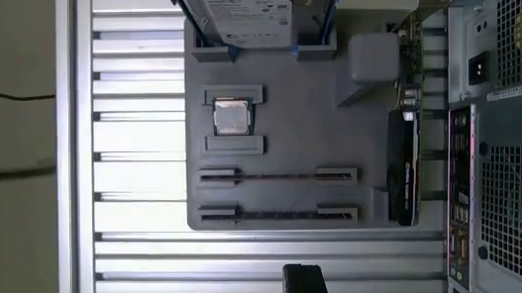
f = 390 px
Q1. In image coordinates, must the ram at (x=279, y=174) move up or down to reach the small square chip at (x=230, y=116)?
[1] down [2] up
A1. [2] up

Q2. Would a person carrying the grey fixture at (x=284, y=138) over to the green expansion card at (x=403, y=163) have to move it toward the right or the left side of the photo?
[1] right [2] left
A2. [1] right

Q3. In image coordinates, must the green expansion card at (x=403, y=163) move up or down to reach the small square chip at (x=230, y=116)?
[1] up [2] down
A3. [1] up

